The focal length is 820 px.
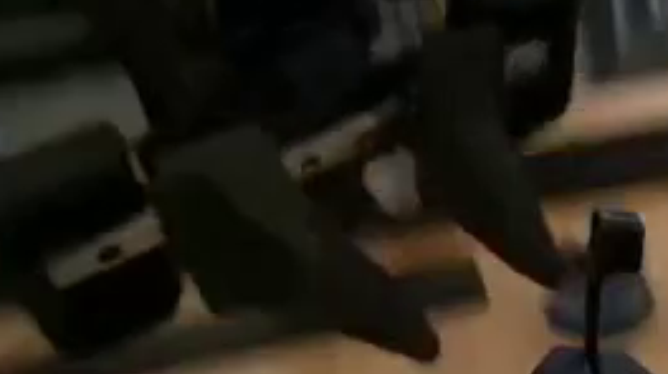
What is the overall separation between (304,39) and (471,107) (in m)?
0.054

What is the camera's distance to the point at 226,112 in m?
0.247

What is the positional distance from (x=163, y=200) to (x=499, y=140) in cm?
9.2

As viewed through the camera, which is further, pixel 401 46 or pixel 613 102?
pixel 613 102

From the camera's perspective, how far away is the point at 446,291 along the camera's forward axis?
518 mm

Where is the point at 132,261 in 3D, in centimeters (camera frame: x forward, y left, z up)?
(24.3, 5.4, -2.1)

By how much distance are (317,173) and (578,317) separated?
0.262 m

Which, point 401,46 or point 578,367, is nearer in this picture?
point 578,367

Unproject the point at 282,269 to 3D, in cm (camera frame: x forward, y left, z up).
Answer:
(23.0, 1.3, -2.3)

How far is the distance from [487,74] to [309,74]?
0.172 ft

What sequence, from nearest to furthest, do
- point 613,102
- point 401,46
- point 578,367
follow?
point 578,367 → point 401,46 → point 613,102

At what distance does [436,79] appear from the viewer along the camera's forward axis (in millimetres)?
242

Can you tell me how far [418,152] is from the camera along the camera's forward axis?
273 millimetres

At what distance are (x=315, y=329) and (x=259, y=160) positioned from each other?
316 mm

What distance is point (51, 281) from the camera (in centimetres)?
22.4

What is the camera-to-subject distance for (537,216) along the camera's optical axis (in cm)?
22.0

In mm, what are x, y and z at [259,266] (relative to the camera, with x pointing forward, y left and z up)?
(233, 19, -22)

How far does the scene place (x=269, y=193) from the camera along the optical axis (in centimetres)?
22.1

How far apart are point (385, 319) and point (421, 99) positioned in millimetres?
80

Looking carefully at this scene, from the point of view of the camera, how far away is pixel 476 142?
0.771 ft

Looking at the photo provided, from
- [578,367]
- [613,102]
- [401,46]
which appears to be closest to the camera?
[578,367]

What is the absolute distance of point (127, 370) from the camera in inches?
20.73
